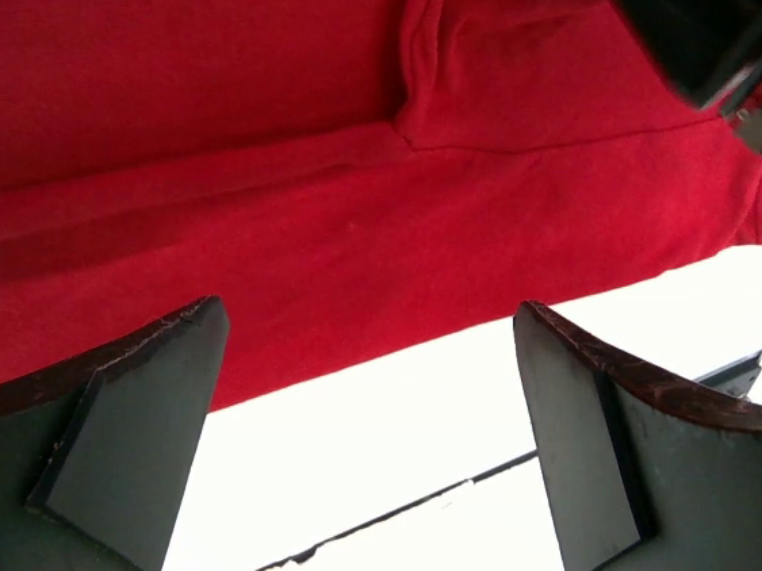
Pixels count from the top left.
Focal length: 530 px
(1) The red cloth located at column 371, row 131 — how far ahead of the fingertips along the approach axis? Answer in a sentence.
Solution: The forward offset of the red cloth from the gripper's fingertips along the gripper's pointing direction is 0.063 metres.
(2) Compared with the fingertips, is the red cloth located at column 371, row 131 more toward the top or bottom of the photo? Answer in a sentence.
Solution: The red cloth located at column 371, row 131 is nearer the top of the photo than the fingertips.
